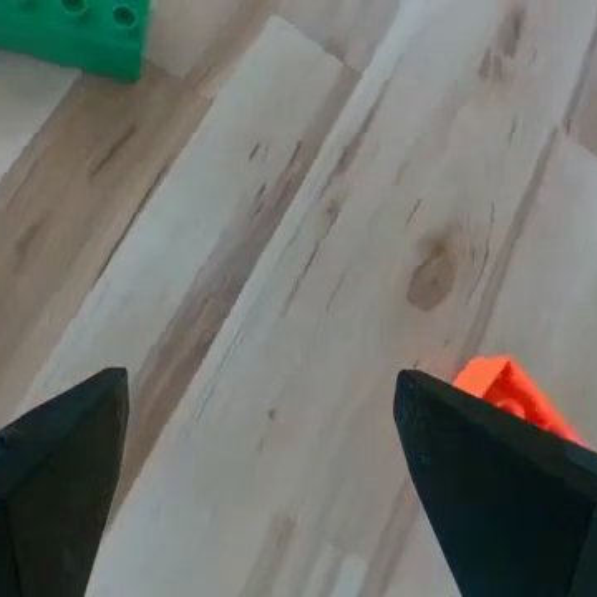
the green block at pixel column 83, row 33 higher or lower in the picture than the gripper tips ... higher
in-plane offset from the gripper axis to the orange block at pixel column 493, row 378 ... right: 0.08 metres, then down: 0.03 metres
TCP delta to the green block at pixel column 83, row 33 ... left: 0.05 metres, then up: 0.08 metres, then forward: 0.09 metres
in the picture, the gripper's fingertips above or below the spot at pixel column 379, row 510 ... above
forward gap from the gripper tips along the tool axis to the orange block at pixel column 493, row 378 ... 0.07 metres
